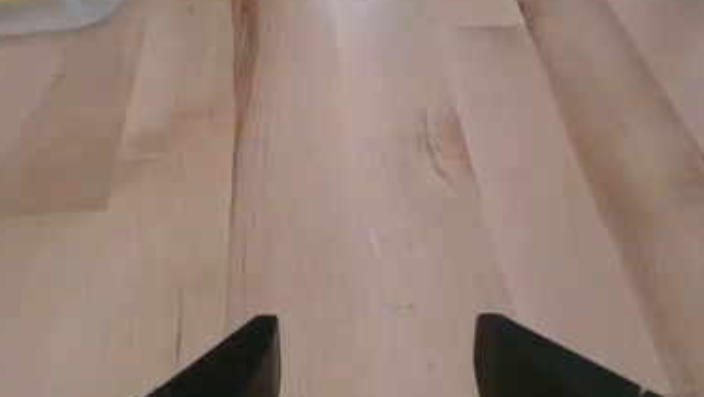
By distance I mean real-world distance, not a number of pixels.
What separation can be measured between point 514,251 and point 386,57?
11.7cm

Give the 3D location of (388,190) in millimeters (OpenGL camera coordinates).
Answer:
(13, 3, -230)

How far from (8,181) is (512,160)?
19.6 centimetres

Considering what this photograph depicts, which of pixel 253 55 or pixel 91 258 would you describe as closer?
pixel 91 258

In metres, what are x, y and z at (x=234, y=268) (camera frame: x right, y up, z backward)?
(-0.040, -0.024, -0.205)

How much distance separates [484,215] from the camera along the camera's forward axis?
22.2cm

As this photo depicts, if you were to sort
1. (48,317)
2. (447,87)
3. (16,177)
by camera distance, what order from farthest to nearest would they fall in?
(447,87)
(16,177)
(48,317)

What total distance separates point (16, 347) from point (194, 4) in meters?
0.196

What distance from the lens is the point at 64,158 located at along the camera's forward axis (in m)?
0.239

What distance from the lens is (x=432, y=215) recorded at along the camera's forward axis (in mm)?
222

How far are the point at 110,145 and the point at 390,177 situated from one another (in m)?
0.114

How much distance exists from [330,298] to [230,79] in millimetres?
123

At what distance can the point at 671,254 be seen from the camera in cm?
21.2

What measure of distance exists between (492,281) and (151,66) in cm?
18.0

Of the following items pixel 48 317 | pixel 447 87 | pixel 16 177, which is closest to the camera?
pixel 48 317

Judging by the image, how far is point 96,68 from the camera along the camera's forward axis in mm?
277

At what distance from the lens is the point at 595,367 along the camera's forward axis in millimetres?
83

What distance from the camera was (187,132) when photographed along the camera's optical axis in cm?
25.0

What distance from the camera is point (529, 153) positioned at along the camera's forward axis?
0.800 ft

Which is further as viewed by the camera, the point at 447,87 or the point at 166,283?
the point at 447,87

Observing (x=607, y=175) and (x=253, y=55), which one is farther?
(x=253, y=55)

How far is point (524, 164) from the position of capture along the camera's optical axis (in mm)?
240

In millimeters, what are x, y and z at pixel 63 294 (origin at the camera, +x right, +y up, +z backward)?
(-96, -32, -197)
